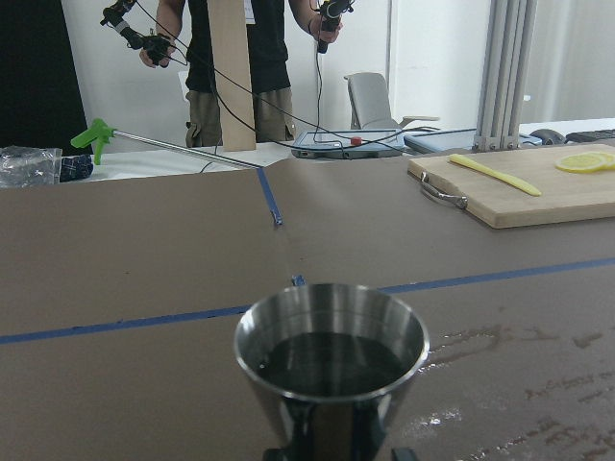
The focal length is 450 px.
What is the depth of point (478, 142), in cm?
73.4
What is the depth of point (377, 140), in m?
1.157
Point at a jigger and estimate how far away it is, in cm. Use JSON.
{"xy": [327, 417], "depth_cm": 14.4}
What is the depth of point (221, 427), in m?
0.235
